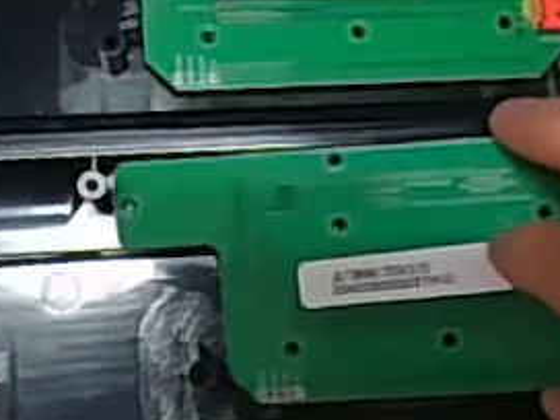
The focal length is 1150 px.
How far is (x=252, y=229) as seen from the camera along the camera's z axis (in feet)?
0.82

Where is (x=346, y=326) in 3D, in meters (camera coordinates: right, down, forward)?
(0.015, 0.025, 0.250)

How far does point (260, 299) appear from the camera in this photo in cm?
25.0

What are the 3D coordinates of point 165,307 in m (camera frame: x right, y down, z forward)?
(-0.025, 0.022, 0.258)

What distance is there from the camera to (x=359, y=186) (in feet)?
0.81

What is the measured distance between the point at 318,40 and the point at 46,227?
0.07 meters

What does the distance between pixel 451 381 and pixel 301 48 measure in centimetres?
8.1

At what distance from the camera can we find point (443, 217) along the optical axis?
245 mm

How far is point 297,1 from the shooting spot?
10.22 inches

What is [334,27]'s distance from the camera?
0.26 m

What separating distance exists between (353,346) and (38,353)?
6.9 centimetres

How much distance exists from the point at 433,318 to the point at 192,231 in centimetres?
5.5

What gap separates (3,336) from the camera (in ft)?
0.84

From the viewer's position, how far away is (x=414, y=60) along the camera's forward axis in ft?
0.86

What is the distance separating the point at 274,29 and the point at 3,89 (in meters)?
0.06

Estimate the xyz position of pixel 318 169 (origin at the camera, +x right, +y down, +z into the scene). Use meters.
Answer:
(0.008, -0.009, 0.247)

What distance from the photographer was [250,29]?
258 millimetres

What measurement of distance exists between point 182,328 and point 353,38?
0.08m
